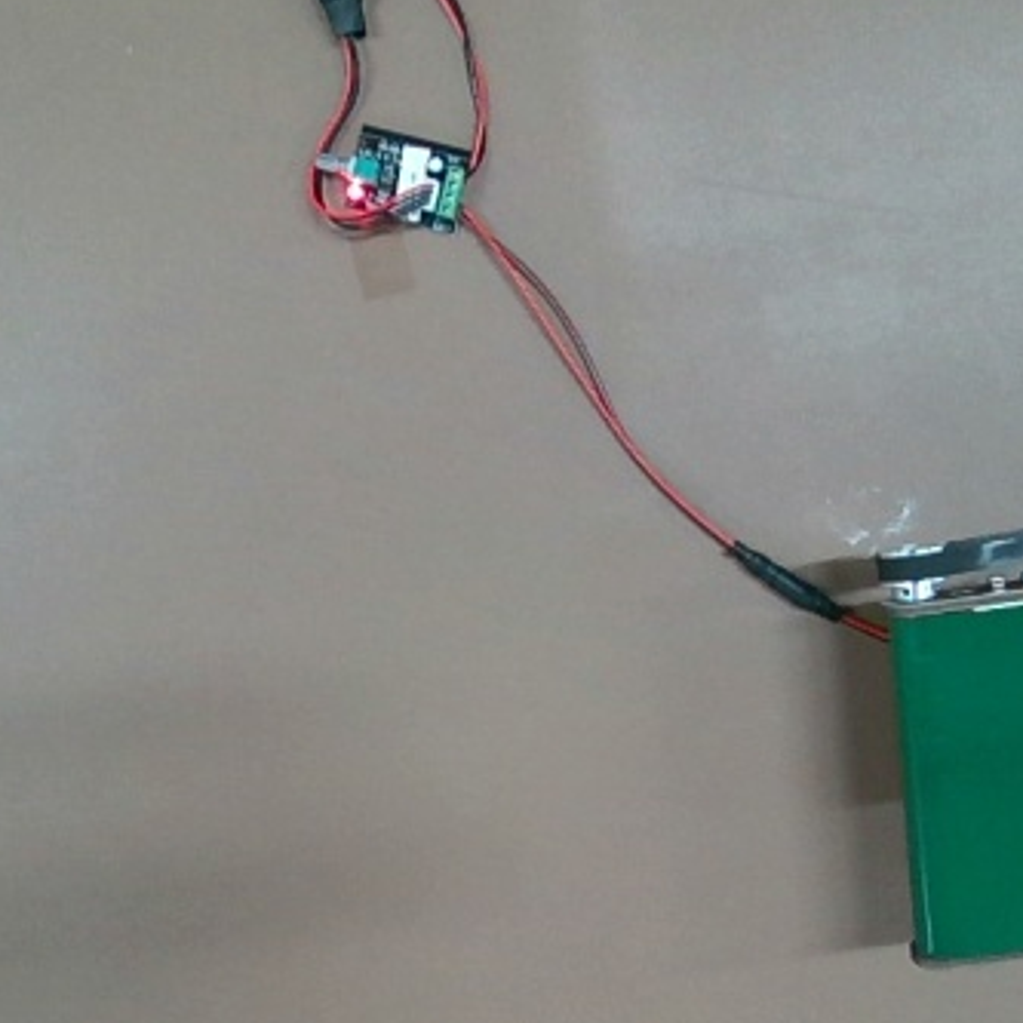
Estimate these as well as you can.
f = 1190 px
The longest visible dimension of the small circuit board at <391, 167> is 2 in.
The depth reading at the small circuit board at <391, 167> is 20 in.
